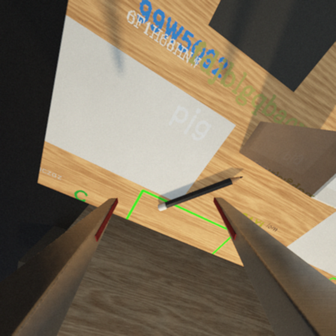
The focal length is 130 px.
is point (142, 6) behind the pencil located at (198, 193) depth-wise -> No.
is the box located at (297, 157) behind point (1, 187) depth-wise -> No.
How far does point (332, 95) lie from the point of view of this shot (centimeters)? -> Somewhere near 12.8 cm.
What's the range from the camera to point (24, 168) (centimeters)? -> I'd estimate 95.0 cm.
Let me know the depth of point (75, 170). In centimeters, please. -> Estimated at 16.6 cm.
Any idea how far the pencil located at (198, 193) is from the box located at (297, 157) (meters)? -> It comes to 0.100 m.
